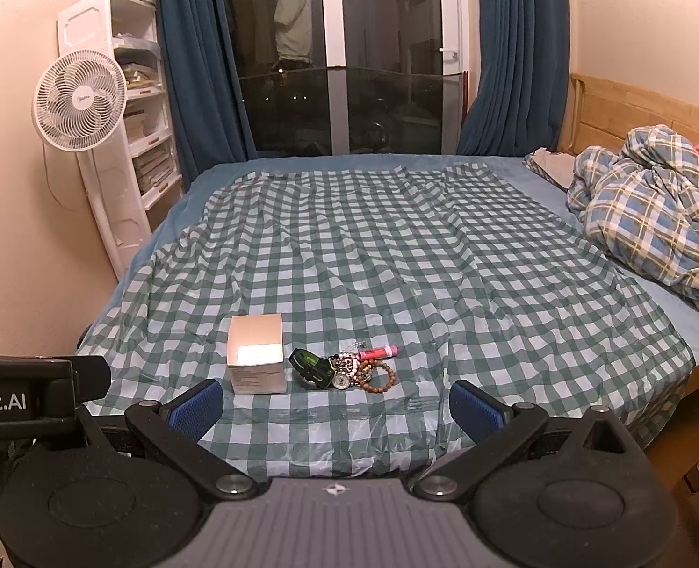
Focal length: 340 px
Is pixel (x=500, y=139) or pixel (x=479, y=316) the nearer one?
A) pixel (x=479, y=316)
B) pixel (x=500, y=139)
A
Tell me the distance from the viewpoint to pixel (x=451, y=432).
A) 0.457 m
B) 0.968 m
A
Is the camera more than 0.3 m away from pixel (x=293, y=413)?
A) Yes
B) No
A
